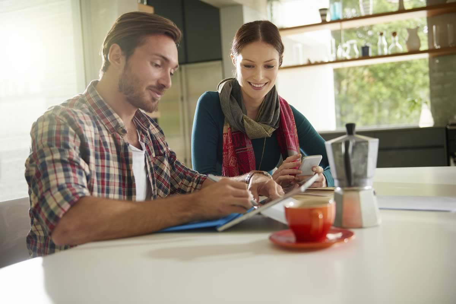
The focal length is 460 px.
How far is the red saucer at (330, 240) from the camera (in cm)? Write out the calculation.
Endpoints: (269, 239), (353, 236)
Real size ~ 15.4 cm
Size in the image = sqrt((353 - 269)**2 + (239 - 236)**2) = 84 px
Depth = focal length * real size / size in the image = 460 * 15.4 / 84 = 84.3 cm
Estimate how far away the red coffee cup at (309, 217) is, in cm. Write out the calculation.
Endpoints: (284, 214), (335, 214)
Real size ~ 8.8 cm
Size in the image = 335 - 284 = 51 px
Depth = focal length * real size / size in the image = 460 * 8.8 / 51 = 79.4 cm
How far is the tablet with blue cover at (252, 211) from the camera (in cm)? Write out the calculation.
Endpoints: (159, 231), (317, 175)
Real size ~ 36.6 cm
Size in the image = sqrt((317 - 159)**2 + (231 - 175)**2) = 168 px
Depth = focal length * real size / size in the image = 460 * 36.6 / 168 = 100.2 cm
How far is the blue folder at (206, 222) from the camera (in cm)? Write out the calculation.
Endpoints: (160, 232), (243, 214)
Real size ~ 18.8 cm
Size in the image = sqrt((243 - 160)**2 + (232 - 214)**2) = 85 px
Depth = focal length * real size / size in the image = 460 * 18.8 / 85 = 101.7 cm
